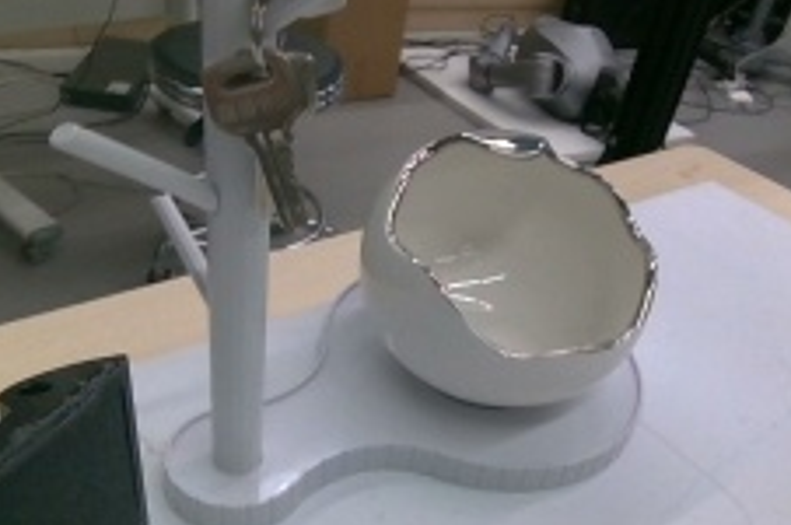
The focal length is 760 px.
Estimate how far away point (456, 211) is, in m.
0.372
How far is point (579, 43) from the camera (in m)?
2.243
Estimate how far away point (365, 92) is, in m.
2.294
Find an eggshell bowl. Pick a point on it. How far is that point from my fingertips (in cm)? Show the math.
Where the fingertips would meet: at (492, 397), depth ≈ 11.4 cm
Eggshell bowl: at (505, 253), depth ≈ 39.5 cm
Ahead = object depth - fingertip depth = 39.5 - 11.4 = 28.1 cm
Right of the fingertips ≈ 3.1 cm
Down from the fingertips ≈ -5.6 cm
Straight-line distance = sqrt(ahead^2 + right^2 + down^2) = sqrt(28.1^2 + 3.1^2 + (-5.6)^2) = 28.8 cm
